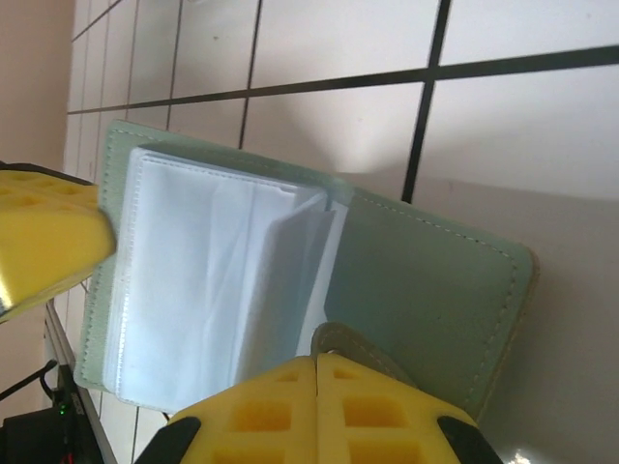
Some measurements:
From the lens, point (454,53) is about 103 mm away.
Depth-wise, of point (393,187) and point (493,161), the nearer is point (493,161).
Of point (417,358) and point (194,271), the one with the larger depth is point (194,271).
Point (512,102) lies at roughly 91 mm from the camera.
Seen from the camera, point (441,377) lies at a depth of 87 mm.
